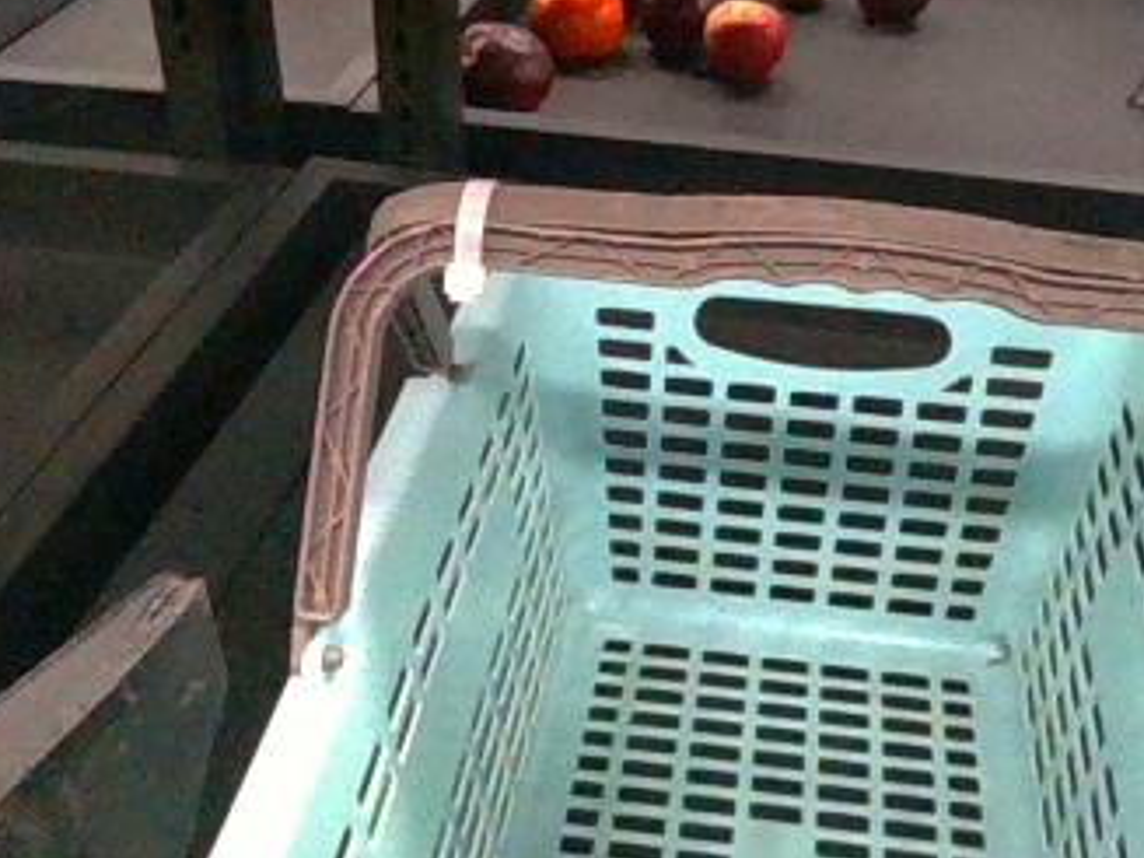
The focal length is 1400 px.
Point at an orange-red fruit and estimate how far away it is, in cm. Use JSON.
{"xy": [575, 12], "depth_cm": 128.8}
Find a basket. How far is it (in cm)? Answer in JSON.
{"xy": [802, 744], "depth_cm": 60.0}
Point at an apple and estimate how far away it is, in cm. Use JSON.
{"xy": [746, 36], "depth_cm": 125.7}
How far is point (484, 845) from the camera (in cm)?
49.8
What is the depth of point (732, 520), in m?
0.631
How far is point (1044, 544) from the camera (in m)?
0.610
